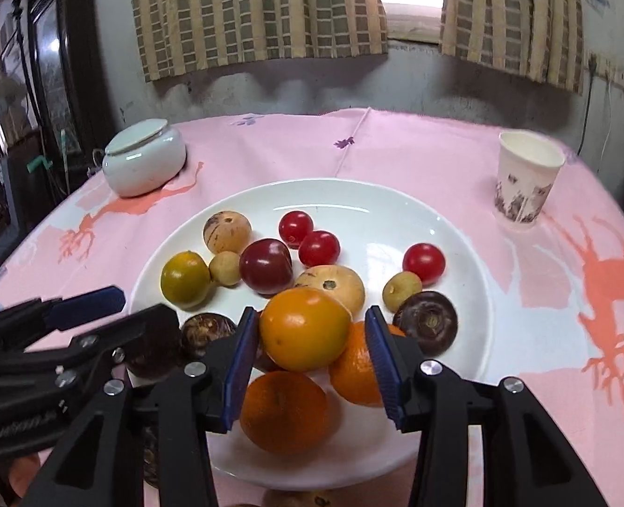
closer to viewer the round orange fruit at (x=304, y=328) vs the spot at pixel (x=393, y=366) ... spot at pixel (x=393, y=366)
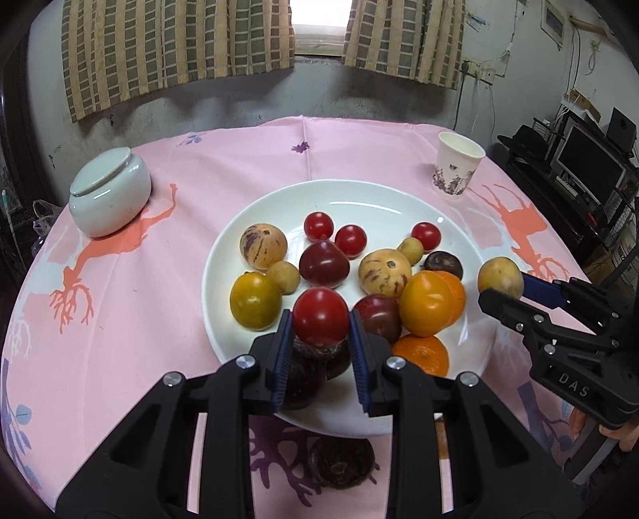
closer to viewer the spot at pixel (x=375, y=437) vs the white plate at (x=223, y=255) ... spot at pixel (x=375, y=437)
